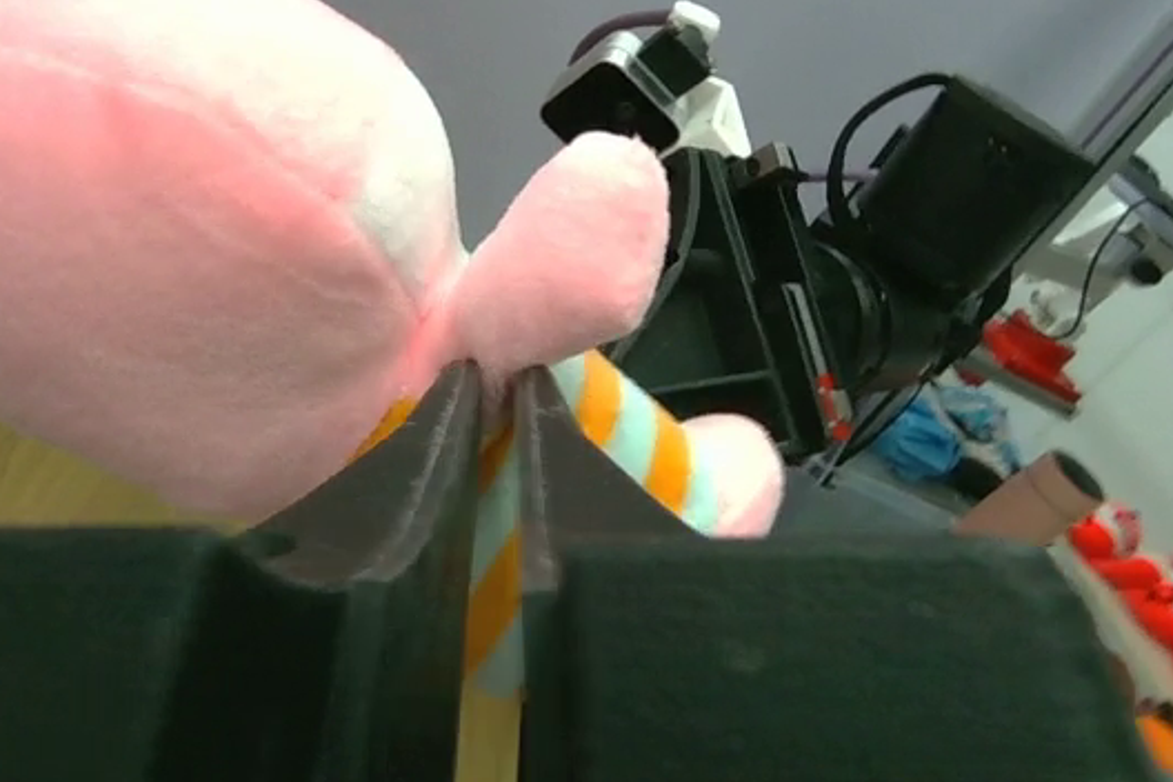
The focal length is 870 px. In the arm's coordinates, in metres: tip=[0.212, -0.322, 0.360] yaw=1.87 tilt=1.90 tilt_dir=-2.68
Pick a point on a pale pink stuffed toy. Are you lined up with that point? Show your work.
Pale pink stuffed toy: pixel (158, 189)
Going straight down, the gripper lands at: (499, 382)
Gap right in the picture: about -0.060 m
Gap up in the picture: about -0.007 m, ignoring height (the point only appears above the landing spot because of the viewpoint)
Picture right, in the arm's axes = (cos(yaw), sin(yaw)) = (cos(1.87), sin(1.87)) = (-0.295, 0.956)
Picture up, in the arm's axes = (-sin(yaw), cos(yaw)) = (-0.956, -0.295)
Move = gap right * picture right + gap up * picture up = -0.060 * (-0.295, 0.956) + (-0.007) * (-0.956, -0.295) = (0.024, -0.055) m
Target = tip + move = (0.212, -0.322) + (0.024, -0.055) = (0.236, -0.377) m
Length of the move = sqrt(0.024^2 + (-0.055)^2) = 0.060 m
Lined up (within 0.02 m)? 0.060 >= 0.02, so no
